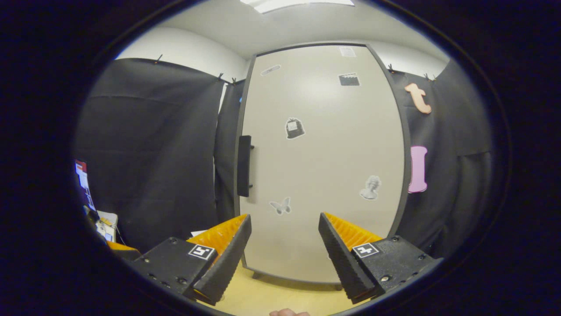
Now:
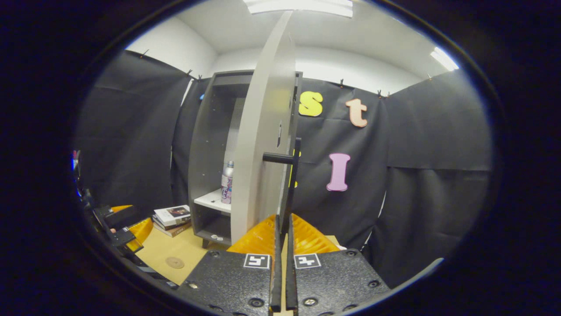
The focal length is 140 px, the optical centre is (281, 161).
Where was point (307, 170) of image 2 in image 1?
hidden
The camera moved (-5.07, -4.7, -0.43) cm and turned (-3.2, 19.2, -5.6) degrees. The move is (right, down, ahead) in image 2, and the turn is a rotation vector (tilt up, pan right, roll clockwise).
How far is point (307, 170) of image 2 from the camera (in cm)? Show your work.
Same point in image 1: hidden, so can't triangulate
Estimated depth ≈ 63.8 cm
